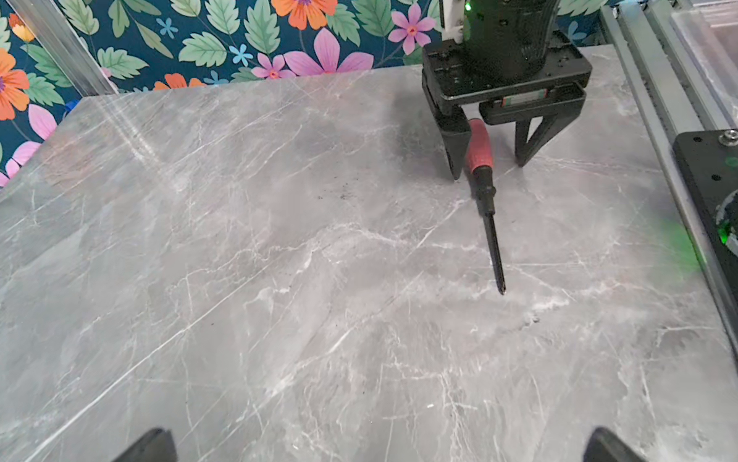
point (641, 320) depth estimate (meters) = 0.27
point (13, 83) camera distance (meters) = 0.56
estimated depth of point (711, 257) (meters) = 0.27
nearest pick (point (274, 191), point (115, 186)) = point (274, 191)
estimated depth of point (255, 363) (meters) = 0.31
